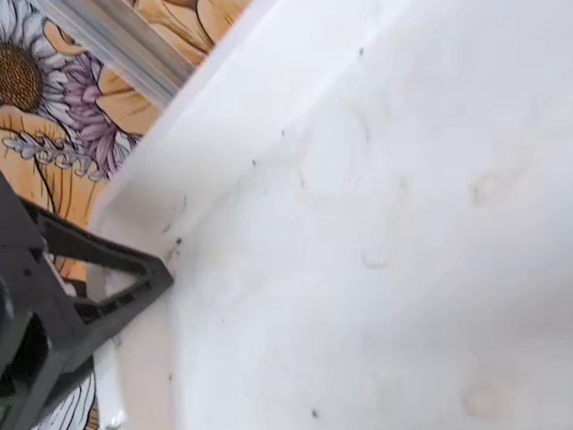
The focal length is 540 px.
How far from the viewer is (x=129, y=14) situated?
1.739 feet

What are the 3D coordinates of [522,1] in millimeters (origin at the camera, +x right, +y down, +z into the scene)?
(68, -54, 170)

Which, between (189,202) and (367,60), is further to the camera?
(189,202)

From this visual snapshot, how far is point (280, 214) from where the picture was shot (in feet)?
0.68

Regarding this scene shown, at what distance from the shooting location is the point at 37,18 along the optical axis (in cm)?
50.7

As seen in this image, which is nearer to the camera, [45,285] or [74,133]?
[45,285]

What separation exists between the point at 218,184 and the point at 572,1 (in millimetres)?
141

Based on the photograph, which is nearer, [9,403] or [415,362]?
[415,362]

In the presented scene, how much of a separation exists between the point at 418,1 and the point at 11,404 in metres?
0.19

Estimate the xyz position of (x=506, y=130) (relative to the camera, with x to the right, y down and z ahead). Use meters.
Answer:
(0.059, -0.019, 0.152)

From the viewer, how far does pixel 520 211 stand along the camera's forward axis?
136 mm

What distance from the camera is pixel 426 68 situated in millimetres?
187

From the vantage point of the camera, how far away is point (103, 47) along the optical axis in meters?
0.53

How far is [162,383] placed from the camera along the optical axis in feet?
0.66

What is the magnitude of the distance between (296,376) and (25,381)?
9.0 centimetres

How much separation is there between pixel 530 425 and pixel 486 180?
2.49 inches

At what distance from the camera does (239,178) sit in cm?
23.9

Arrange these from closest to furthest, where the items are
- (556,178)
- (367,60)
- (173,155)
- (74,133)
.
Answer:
(556,178) < (367,60) < (173,155) < (74,133)

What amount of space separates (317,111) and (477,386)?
0.13 meters

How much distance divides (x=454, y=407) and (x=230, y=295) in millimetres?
104

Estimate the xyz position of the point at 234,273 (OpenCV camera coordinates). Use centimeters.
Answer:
(-2.1, 2.3, 21.0)

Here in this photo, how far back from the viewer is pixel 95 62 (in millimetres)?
536

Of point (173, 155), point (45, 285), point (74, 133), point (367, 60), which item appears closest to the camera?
point (45, 285)
